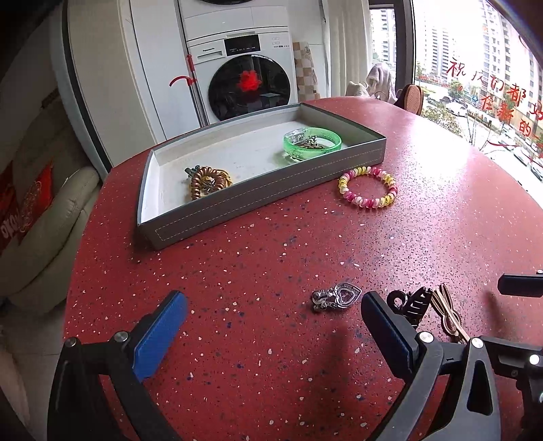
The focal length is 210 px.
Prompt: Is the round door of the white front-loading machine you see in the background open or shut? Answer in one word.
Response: Shut

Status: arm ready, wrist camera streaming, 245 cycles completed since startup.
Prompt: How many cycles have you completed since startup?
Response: I have completed 245 cycles since startup.

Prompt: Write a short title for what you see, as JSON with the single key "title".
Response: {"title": "Hair Accessories on a Speckled Red Table"}

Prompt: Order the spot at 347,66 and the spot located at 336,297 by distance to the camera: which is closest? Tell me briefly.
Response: Looks like the spot located at 336,297.

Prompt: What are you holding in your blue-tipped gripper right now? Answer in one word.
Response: Nothing

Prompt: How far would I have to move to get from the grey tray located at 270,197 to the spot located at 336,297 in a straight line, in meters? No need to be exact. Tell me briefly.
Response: About 0.11 m.

